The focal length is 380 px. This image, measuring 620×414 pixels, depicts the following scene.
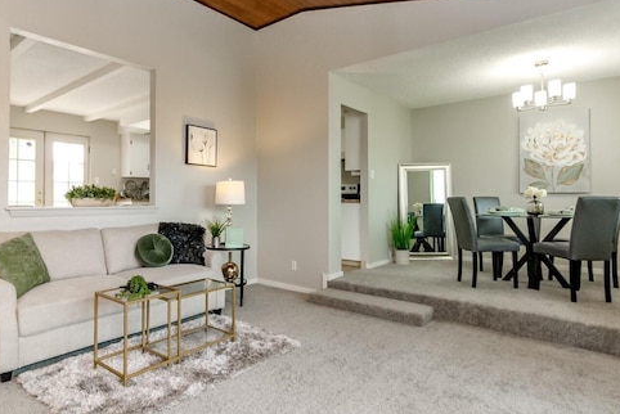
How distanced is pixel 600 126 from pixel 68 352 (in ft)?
20.5

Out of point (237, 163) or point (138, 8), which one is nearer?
point (138, 8)

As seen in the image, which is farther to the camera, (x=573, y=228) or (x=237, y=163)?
(x=237, y=163)

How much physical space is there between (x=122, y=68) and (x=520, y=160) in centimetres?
545

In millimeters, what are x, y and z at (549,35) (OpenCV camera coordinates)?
(2163, -1564, 3715)

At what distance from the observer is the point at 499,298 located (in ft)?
12.1

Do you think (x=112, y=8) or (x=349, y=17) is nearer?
(x=112, y=8)

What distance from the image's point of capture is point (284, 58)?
4847 mm

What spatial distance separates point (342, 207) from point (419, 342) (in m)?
2.98

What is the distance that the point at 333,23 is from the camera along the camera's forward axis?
4429 mm

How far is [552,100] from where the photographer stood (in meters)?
4.82

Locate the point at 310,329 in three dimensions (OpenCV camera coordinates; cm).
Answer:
(-1, 106, 332)

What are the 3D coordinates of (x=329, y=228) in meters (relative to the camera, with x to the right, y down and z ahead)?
(0.21, 0.25, 4.48)

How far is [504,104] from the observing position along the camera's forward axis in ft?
18.9

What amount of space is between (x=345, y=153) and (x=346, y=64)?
66.7 inches

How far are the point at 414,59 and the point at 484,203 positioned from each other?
7.20 feet

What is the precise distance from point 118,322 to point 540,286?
4.05m

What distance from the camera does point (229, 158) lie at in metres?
4.73

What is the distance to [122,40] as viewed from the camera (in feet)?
11.7

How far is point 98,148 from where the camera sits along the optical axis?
7434 mm

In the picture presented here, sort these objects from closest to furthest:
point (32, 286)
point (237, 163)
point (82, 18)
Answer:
point (32, 286) < point (82, 18) < point (237, 163)

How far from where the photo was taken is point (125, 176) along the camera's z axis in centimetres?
746

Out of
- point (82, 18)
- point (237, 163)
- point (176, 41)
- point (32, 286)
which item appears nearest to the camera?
point (32, 286)
